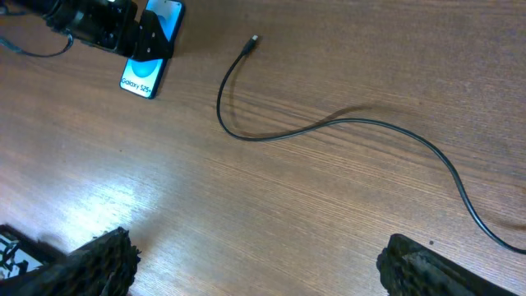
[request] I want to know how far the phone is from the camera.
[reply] 424 mm
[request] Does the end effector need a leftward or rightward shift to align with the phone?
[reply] left
